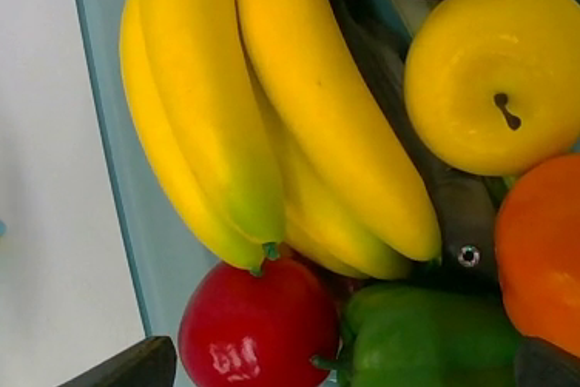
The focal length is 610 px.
Q: Which is horizontally closer to the image's right edge, the red fruit @ column 258, row 336 or the yellow fruit @ column 503, row 74?
A: The yellow fruit.
Q: Would shifting the green pepper @ column 428, row 367 a little to the left in the picture bring it closer to the red fruit @ column 258, row 336 there?
A: Yes.
Q: Turn the image a quarter turn anticlockwise: which of the yellow fruit @ column 503, row 74 or the green pepper @ column 428, row 367 is then nearer the right-hand edge?
A: The green pepper.
